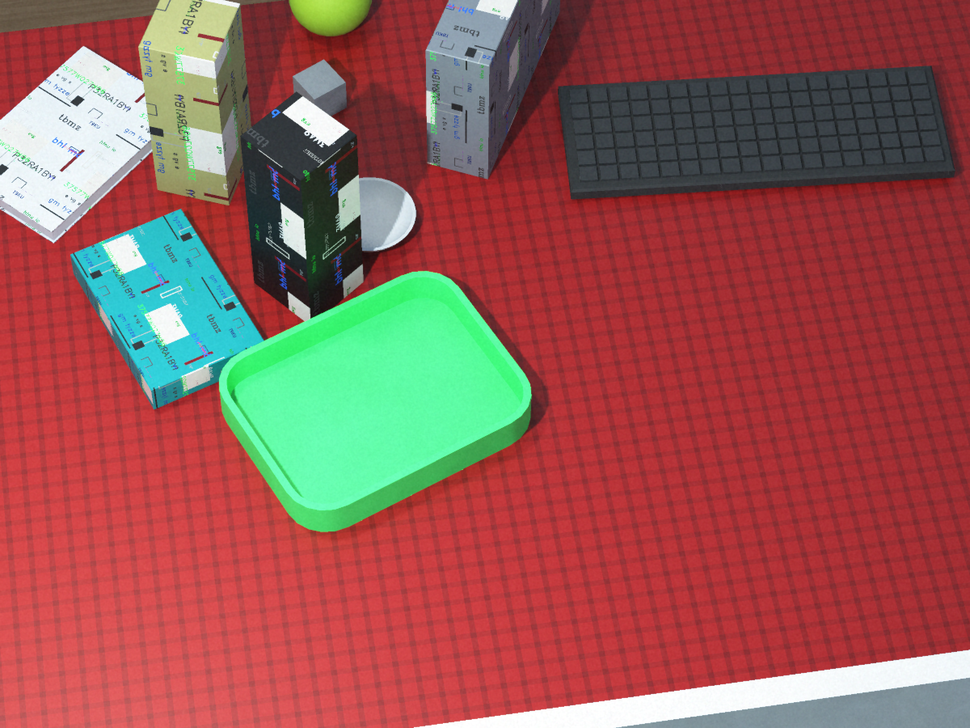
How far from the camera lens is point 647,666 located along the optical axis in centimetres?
236.8

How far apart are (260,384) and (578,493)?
0.299 meters

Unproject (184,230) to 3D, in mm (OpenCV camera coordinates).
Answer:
(-271, -120, 2593)

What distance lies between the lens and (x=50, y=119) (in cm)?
268.6

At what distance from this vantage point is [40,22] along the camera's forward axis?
13.102 feet

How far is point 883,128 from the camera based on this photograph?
105.80 inches

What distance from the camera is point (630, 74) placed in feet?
9.012

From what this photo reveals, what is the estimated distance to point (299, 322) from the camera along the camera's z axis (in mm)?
2571

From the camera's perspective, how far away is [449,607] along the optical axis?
2.400 m

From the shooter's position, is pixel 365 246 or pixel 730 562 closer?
pixel 730 562

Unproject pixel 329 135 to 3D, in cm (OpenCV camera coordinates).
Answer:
(-13.2, -19.3, 243.0)

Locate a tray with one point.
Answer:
[374, 400]

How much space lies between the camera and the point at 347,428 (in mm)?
2501

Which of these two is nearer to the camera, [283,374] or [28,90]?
[283,374]

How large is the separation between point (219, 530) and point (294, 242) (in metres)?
0.257

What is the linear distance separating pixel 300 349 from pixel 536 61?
401mm

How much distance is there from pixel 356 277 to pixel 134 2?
1542mm
